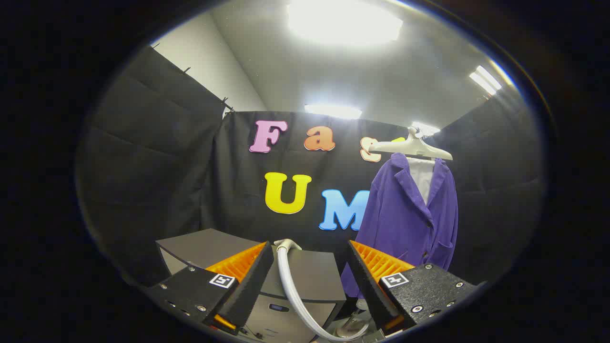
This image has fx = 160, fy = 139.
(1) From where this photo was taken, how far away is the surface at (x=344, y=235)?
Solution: 93.0 centimetres.
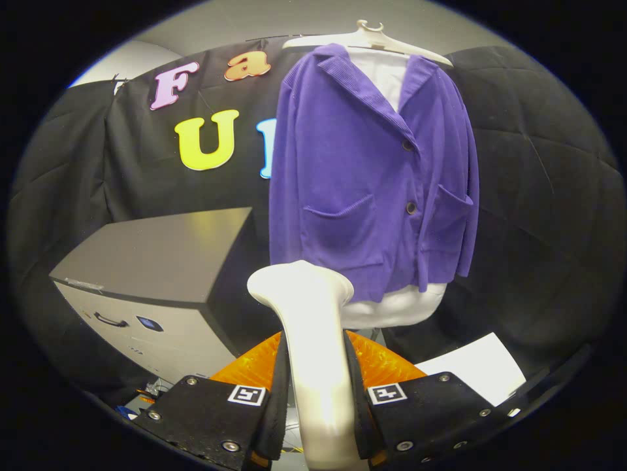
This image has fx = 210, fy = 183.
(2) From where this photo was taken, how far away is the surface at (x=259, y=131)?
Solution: 77.2 centimetres.
